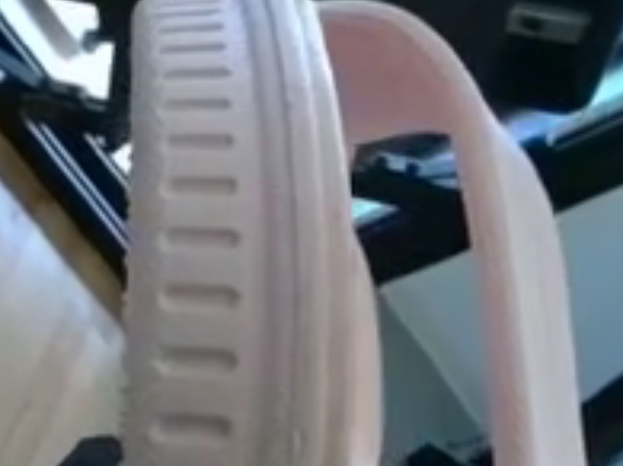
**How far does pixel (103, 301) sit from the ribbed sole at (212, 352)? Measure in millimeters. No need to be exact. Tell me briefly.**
My estimate is 663 mm.

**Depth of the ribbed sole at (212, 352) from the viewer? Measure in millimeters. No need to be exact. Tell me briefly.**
Roughly 78 mm from the viewpoint.

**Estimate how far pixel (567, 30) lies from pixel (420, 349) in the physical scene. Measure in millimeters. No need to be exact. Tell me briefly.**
I'd say 3461 mm.

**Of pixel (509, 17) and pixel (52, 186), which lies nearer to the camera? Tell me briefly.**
Pixel (509, 17) is nearer the lens.

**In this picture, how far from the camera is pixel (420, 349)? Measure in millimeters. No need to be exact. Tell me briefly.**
About 3751 mm.

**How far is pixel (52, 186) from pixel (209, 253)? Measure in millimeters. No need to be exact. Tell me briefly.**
That's roughly 657 mm.

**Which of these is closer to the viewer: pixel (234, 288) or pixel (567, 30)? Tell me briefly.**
Pixel (234, 288), it seems.

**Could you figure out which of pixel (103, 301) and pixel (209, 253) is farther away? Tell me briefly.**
The more distant is pixel (103, 301).

